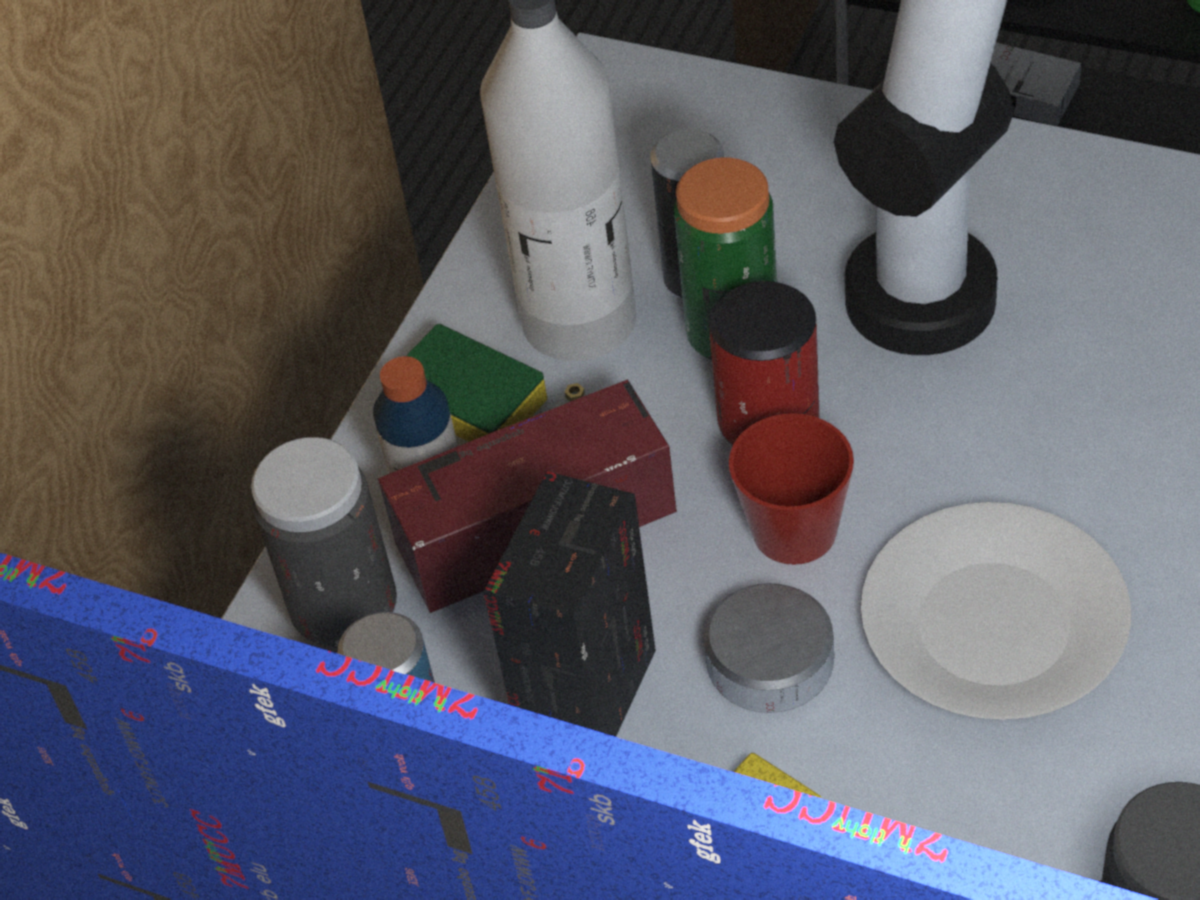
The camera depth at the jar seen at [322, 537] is 1.5 meters.
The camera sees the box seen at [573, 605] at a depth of 1.4 meters.
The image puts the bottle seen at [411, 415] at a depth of 1.6 meters.
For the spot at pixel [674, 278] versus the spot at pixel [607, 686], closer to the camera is the spot at pixel [607, 686].
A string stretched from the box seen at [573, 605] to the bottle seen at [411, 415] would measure 0.3 meters.
